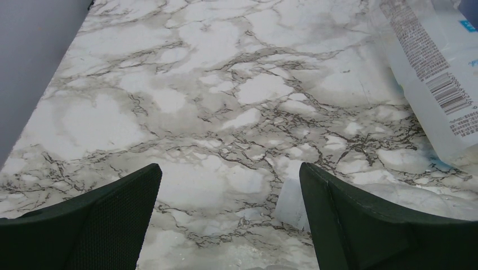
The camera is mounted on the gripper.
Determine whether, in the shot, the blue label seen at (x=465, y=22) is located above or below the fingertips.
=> The blue label seen at (x=465, y=22) appears above the fingertips in the shot.
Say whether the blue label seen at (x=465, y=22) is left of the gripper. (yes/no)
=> no
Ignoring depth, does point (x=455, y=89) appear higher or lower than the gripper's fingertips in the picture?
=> Point (x=455, y=89) is higher in the picture.
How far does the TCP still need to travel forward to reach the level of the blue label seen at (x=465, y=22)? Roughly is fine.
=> Still 0.11 m.
